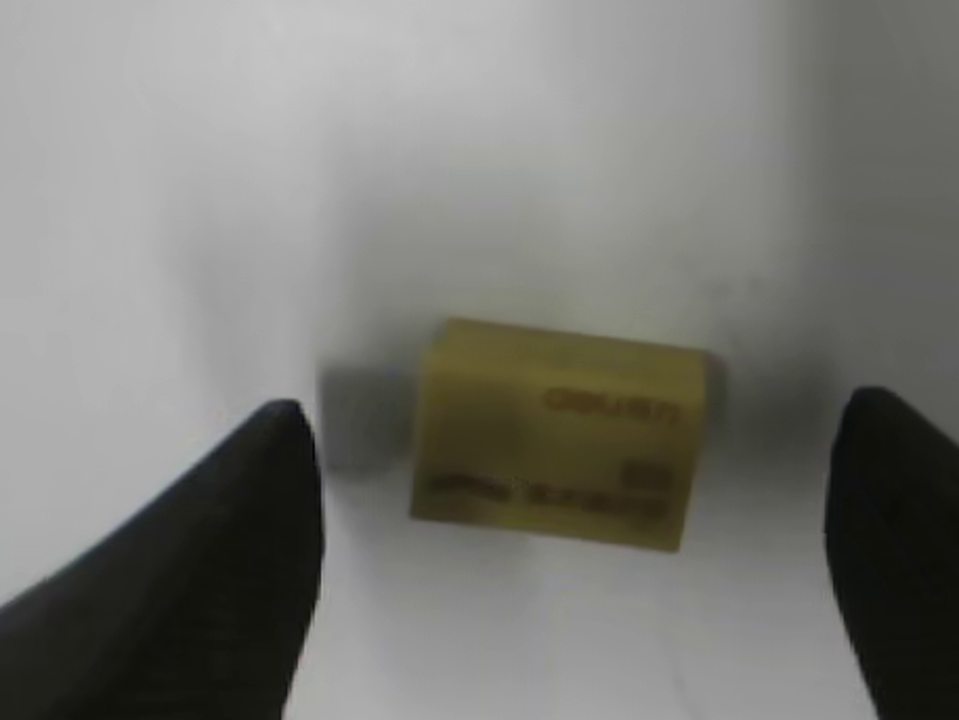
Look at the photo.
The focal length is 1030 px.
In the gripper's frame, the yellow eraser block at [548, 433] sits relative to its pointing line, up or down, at 1 centimeter up.
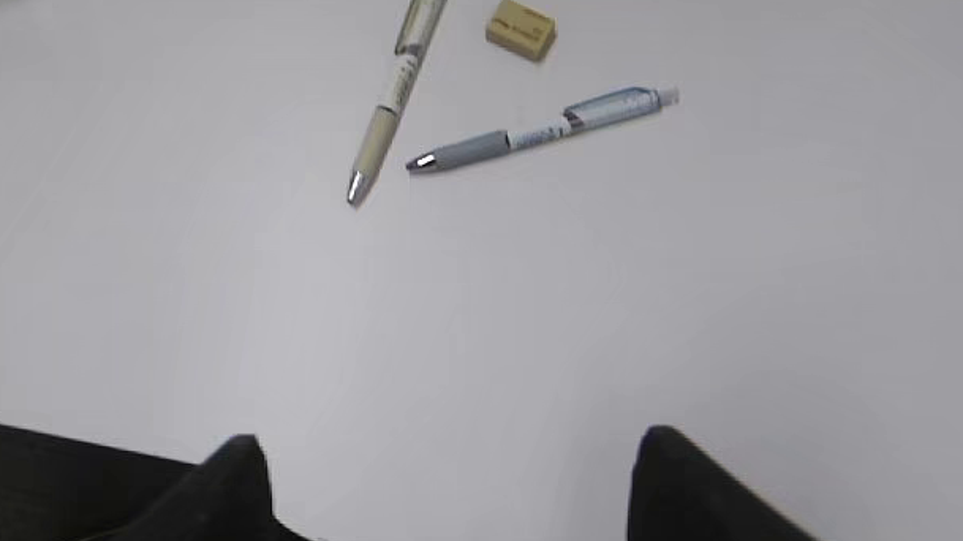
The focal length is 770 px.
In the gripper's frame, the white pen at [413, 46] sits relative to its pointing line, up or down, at 4 centimeters up.
